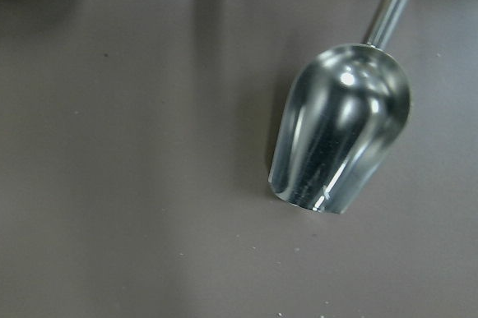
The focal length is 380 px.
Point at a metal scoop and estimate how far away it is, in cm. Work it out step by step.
Location: (349, 100)
Edge pixels: (325, 52), (409, 105)
Span in the image = √((409 − 325)² + (105 − 52)²) = 99 px
Actual span ≈ 8.2 cm
Depth = focal length × actual span ÷ span in the image = 380 × 8.2 ÷ 99 = 31.5 cm
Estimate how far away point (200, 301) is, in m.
0.351
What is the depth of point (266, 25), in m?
0.342
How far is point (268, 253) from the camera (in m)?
0.351
